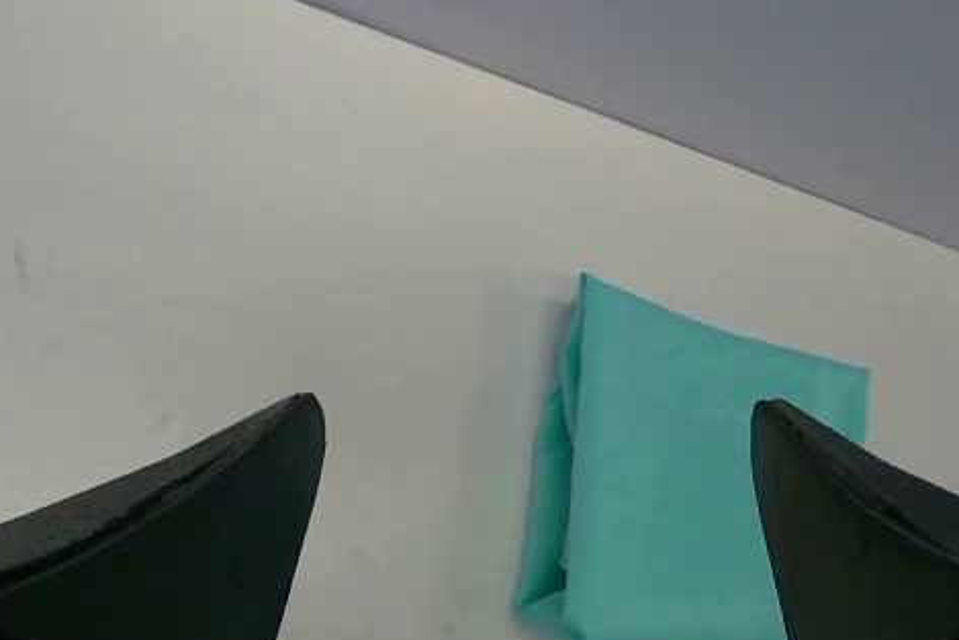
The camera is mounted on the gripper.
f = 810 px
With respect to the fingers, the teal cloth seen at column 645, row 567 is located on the right.
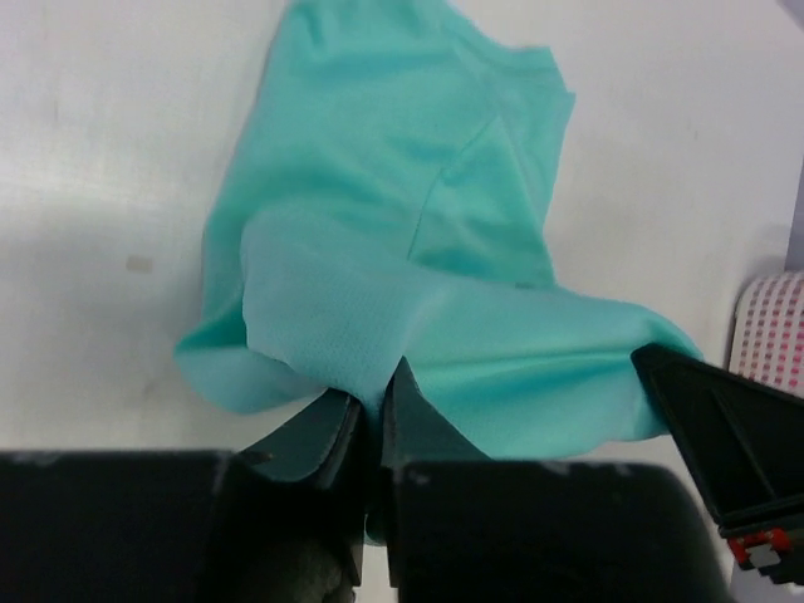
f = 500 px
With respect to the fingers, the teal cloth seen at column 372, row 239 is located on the left.
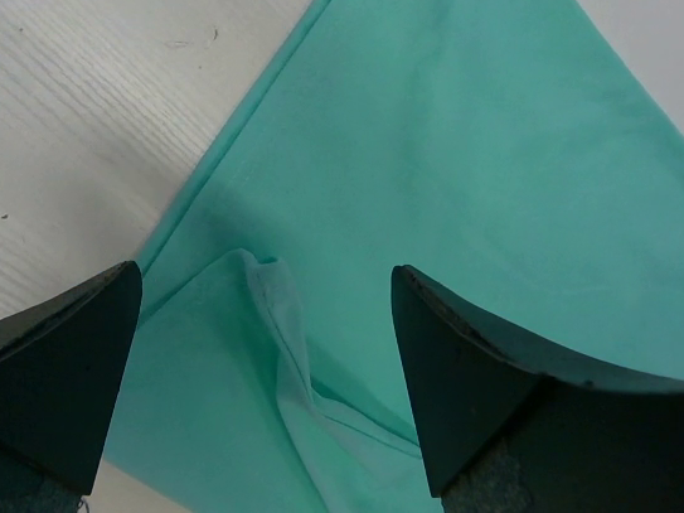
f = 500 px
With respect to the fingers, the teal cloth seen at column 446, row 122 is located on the right.
